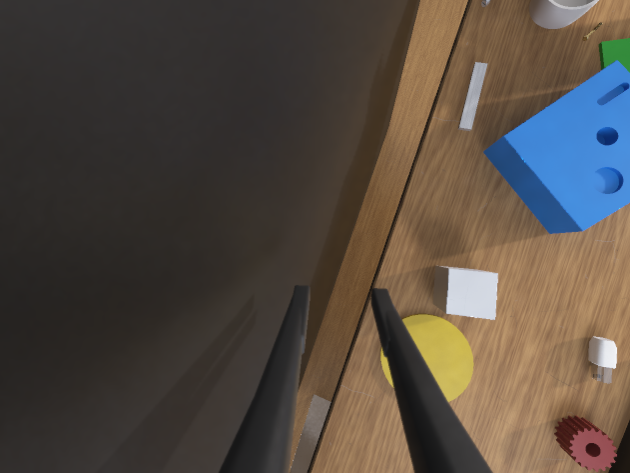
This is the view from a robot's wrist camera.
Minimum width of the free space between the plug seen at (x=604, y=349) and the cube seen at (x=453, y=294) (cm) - 10.6 centimeters
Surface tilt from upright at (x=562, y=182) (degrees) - 90 degrees
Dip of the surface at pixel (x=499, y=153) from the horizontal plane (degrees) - 90 degrees
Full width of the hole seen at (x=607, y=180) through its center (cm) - 2.4 centimeters
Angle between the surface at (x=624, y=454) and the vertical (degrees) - 0 degrees
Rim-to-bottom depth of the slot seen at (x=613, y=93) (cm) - 0.5 centimeters
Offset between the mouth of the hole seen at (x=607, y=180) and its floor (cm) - 0.4 centimeters
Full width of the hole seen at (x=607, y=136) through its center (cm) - 1.7 centimeters
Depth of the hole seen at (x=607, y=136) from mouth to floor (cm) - 1.2 centimeters
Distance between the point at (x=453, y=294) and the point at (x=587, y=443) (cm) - 18.2 centimeters
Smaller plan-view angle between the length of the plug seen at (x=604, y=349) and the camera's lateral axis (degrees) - 84 degrees
